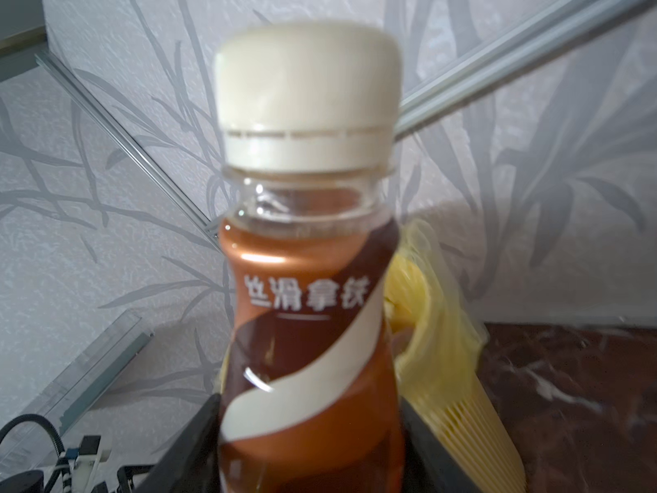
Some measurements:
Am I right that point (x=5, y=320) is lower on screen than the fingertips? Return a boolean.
False.
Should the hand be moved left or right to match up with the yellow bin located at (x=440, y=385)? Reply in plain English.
To reach the yellow bin located at (x=440, y=385), the hand has to go right.
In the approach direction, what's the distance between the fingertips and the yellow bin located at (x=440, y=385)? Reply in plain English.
Only counting the approach direction, the yellow bin located at (x=440, y=385) is forward of the fingertip plane by 82 millimetres.
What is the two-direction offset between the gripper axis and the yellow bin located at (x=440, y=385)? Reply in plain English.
The in-plane displacement from the gripper axis to the yellow bin located at (x=440, y=385) amounts to 107 millimetres right and 96 millimetres down.
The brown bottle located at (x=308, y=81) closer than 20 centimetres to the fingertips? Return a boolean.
True
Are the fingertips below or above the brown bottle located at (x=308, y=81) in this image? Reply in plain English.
In the image, the fingertips are below the brown bottle located at (x=308, y=81).
